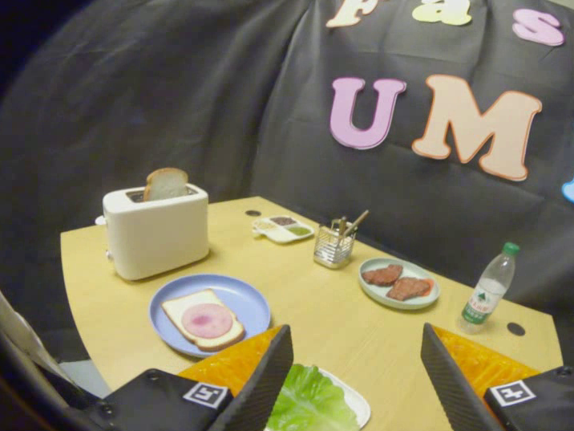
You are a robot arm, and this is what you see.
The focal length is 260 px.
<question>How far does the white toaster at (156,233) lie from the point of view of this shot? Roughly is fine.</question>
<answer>45 cm.</answer>
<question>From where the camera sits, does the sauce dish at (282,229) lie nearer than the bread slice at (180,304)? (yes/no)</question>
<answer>No.</answer>
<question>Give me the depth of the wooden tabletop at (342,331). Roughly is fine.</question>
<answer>42 cm.</answer>
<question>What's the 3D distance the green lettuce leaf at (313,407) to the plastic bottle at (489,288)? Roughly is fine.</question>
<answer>37 cm.</answer>
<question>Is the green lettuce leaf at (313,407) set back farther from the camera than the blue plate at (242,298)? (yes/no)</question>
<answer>No.</answer>
